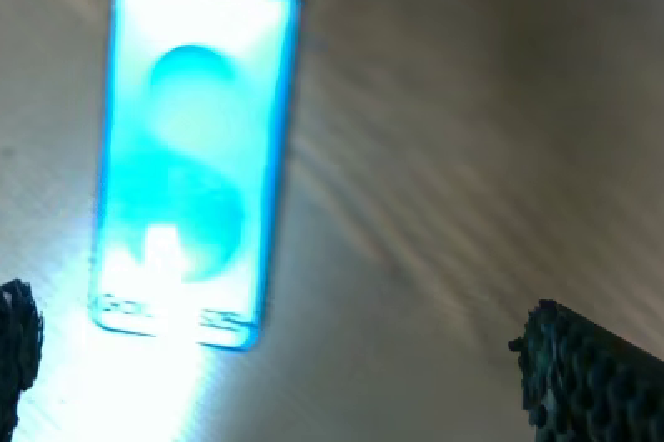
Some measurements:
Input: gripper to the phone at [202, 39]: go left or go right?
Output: Left
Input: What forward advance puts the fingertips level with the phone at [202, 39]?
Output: 14.9cm
